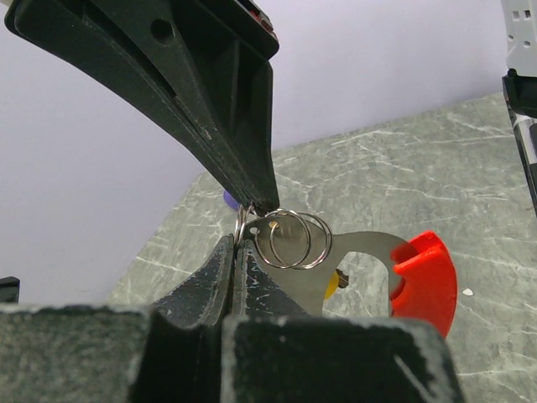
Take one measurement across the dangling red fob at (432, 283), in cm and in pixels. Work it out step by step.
Real span ≈ 2.2 cm
Edges: (402, 282), (456, 284)
Apparent span = sqrt((456 - 402)^2 + (284 - 282)^2) = 54 px
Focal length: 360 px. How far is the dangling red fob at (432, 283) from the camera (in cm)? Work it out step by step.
Distance from the camera = focal length * real span / apparent span = 360 * 2.2 / 54 = 14.7 cm
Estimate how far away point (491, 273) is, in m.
0.378
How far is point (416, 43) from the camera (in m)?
0.656
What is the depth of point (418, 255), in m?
0.148
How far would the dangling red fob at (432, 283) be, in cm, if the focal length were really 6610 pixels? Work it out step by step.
Distance from the camera = focal length * real span / apparent span = 6610 * 2.2 / 54 = 269.3 cm
